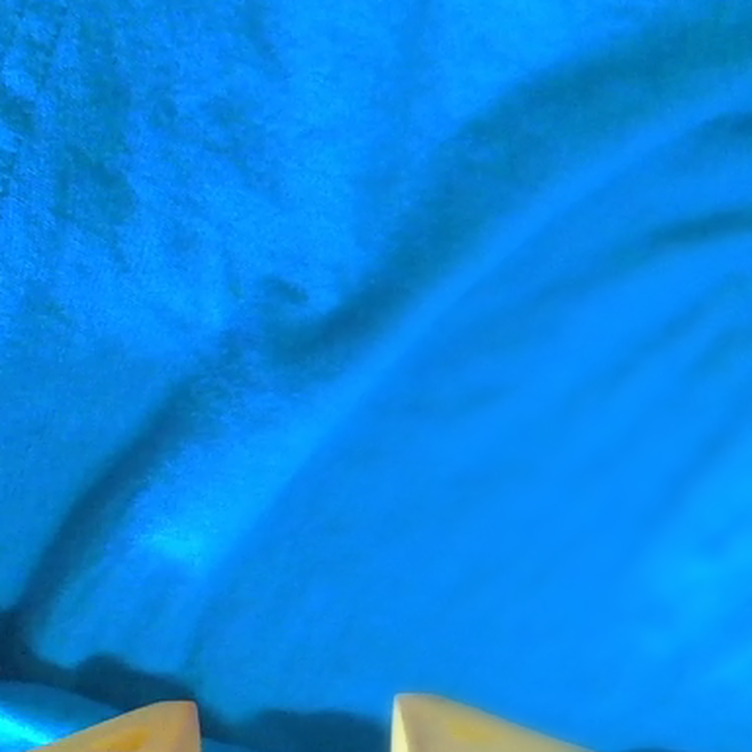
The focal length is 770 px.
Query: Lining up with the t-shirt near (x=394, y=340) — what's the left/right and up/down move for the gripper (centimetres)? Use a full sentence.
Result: To line the gripper up with the t-shirt near (x=394, y=340), it should move 2.4 cm to the right and 1.9 cm up.
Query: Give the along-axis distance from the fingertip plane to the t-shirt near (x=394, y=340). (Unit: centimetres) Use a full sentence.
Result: The approach-axis offset between the TCP and the t-shirt near (x=394, y=340) is 10.2 cm.
